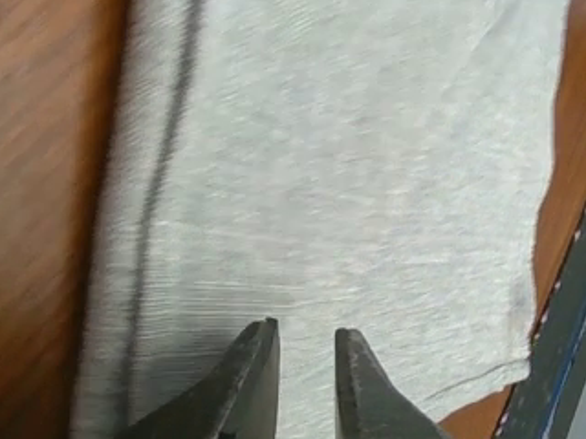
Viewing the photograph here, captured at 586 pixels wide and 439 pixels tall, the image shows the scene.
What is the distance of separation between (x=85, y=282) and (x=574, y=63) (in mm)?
326

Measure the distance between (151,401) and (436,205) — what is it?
13.5 cm

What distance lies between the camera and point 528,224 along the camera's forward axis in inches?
12.92

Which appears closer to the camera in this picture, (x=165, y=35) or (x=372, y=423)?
(x=372, y=423)

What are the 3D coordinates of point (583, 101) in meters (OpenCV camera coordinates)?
(0.170, -0.069, 0.407)

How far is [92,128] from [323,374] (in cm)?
10.3

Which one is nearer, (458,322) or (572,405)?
(458,322)

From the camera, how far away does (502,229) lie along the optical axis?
0.307m

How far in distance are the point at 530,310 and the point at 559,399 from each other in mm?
112

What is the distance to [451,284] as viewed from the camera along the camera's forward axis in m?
0.274

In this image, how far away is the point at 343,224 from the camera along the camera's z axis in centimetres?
20.5

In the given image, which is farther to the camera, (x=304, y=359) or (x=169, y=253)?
(x=304, y=359)

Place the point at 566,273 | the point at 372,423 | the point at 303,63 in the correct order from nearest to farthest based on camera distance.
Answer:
the point at 372,423, the point at 303,63, the point at 566,273

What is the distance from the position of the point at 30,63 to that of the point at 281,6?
6.6 centimetres

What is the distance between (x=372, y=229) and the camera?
0.218 metres

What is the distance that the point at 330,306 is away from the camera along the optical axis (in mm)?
206

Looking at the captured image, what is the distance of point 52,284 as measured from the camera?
0.442 ft

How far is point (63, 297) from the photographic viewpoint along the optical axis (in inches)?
5.39

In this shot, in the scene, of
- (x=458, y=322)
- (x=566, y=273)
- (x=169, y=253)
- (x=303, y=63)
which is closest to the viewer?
(x=169, y=253)

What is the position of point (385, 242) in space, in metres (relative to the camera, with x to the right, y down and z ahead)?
(0.030, 0.007, 0.226)

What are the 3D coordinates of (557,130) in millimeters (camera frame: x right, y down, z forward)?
(142, -48, 373)

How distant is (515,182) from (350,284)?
131mm

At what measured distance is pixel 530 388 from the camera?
38.4 cm
